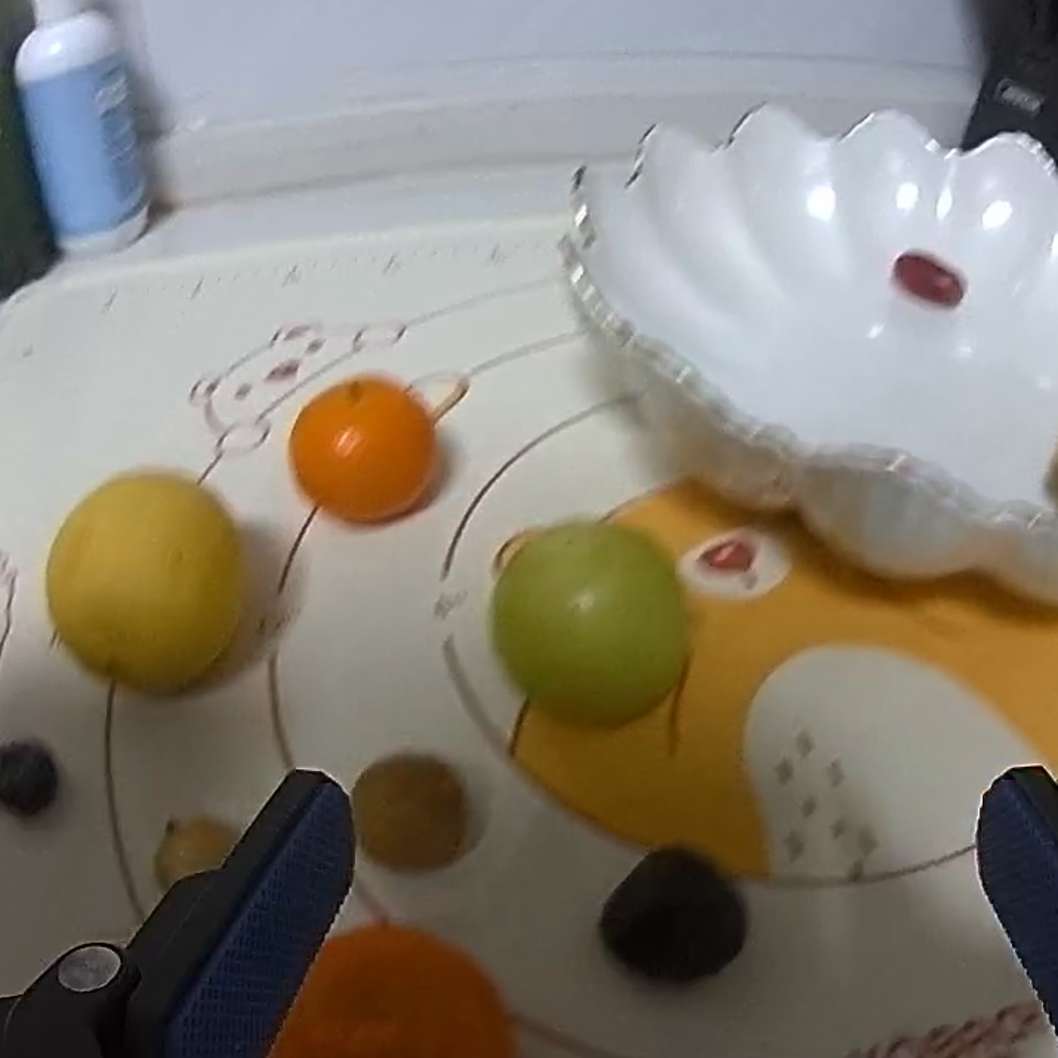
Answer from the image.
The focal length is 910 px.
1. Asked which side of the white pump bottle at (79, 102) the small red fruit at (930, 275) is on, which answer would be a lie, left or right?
Left.
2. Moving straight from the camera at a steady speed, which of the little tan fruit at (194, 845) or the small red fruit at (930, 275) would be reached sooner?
The little tan fruit.
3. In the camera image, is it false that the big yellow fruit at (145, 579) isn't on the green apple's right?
No.
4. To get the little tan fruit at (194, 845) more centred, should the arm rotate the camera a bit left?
Yes.
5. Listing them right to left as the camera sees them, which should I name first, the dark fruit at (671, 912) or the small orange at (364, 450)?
The dark fruit.
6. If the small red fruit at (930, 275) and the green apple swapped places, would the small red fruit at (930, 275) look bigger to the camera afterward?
Yes.
